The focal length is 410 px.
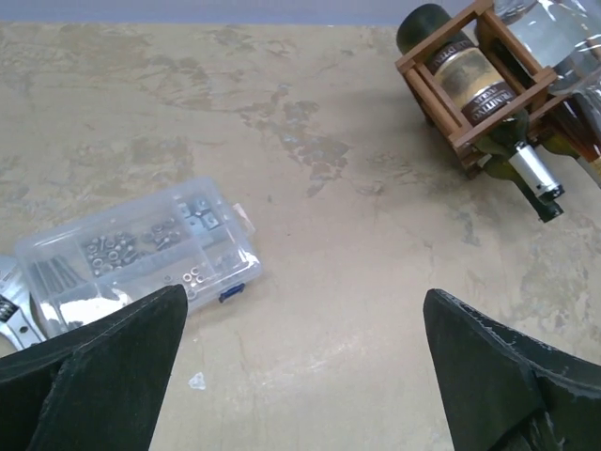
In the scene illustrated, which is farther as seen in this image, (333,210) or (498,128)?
(333,210)

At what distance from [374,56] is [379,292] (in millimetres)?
442

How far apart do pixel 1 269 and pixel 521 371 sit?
18.79 inches

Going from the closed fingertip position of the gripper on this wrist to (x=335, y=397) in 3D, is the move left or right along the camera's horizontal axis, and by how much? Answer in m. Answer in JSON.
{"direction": "right", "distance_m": 0.037}

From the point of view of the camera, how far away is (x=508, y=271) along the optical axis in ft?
1.89

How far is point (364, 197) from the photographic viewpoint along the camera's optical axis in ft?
1.88

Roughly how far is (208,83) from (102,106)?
0.482ft

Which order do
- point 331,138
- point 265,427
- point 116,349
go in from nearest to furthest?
point 116,349 → point 265,427 → point 331,138

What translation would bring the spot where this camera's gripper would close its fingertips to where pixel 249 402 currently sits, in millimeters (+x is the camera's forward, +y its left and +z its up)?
(269, 53, -157)

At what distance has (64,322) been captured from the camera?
15.18 inches

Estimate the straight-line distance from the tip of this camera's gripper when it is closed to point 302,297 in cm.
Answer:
34.0

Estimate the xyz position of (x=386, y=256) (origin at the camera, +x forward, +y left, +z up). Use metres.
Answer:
(0.536, -0.116, -0.042)

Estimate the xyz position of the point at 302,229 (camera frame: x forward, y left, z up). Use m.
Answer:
(0.525, -0.004, -0.006)

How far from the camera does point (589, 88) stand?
0.45m

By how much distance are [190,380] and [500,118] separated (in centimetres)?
42.7

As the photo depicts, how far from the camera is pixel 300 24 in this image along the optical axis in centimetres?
70.8

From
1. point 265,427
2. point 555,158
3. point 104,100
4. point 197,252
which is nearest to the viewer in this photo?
point 265,427

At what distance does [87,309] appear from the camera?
0.40m

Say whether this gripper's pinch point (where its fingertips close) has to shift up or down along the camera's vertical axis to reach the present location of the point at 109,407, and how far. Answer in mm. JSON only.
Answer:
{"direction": "down", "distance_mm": 17}

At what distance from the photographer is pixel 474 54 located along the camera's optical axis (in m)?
0.47

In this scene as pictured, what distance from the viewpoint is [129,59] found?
58.1 centimetres

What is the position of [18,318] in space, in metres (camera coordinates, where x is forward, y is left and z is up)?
(0.389, 0.262, -0.086)

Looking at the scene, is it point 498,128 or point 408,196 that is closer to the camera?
point 498,128

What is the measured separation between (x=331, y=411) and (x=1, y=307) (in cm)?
33.6

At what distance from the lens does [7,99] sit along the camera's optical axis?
508 mm

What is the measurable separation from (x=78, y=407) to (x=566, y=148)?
2.350 ft

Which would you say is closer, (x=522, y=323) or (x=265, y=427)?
(x=265, y=427)
